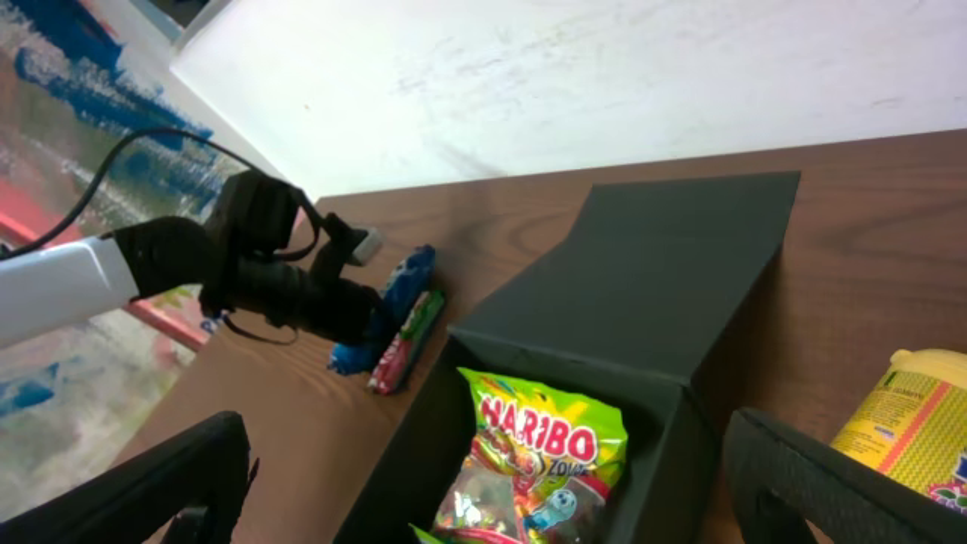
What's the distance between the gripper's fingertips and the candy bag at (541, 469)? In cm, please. The separation between the fingertips and the candy bag at (541, 469) measures 27.8 cm.
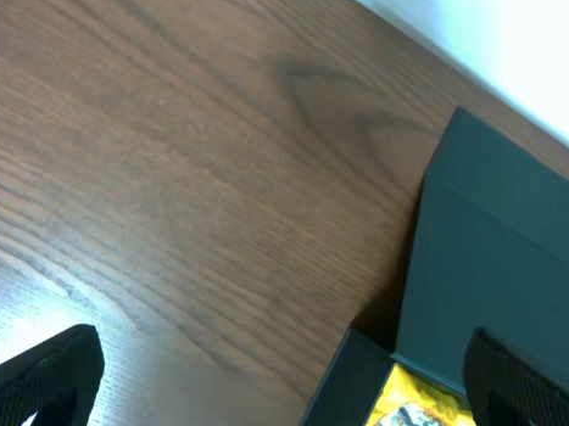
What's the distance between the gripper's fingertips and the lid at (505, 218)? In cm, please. The separation between the fingertips and the lid at (505, 218) measures 38.2 cm.
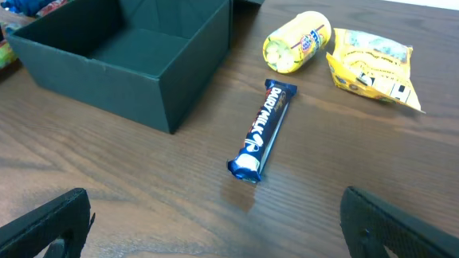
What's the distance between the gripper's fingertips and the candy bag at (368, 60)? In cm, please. The separation between the fingertips and the candy bag at (368, 60) measures 29.5 cm.
